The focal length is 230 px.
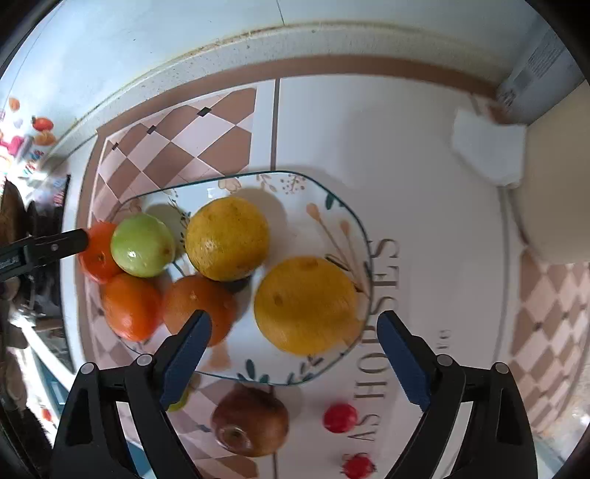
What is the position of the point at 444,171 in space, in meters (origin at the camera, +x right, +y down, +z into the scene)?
(0.134, -0.070, 0.161)

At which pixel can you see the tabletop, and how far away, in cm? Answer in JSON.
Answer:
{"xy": [387, 140], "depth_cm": 17.1}

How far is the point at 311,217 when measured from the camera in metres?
0.164

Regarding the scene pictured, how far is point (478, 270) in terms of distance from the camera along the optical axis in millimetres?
151

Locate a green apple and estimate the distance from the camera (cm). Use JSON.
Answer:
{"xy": [143, 245], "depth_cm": 14.5}

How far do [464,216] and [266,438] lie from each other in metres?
0.241

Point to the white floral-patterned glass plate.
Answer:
(332,217)

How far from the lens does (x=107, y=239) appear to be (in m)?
0.156

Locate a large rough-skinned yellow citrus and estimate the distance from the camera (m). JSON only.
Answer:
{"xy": [305, 304], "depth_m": 0.112}

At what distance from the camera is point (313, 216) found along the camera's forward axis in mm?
163

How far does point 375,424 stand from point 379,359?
0.074 metres

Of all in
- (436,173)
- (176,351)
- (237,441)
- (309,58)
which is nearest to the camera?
(176,351)

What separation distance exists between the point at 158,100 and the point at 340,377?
1.270 ft

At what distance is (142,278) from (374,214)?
8.05 inches

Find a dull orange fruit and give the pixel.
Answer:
[199,306]

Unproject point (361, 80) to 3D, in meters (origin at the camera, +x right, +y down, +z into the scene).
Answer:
(0.070, -0.174, 0.177)

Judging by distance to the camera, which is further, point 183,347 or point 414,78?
point 414,78

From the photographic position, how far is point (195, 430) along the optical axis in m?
0.189

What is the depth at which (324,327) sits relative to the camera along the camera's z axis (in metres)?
0.113

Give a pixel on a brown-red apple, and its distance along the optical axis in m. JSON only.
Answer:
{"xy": [250, 423], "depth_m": 0.128}

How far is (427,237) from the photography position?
6.38 inches

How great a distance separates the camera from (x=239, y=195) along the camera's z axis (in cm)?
16.8

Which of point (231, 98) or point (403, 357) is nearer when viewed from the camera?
point (403, 357)
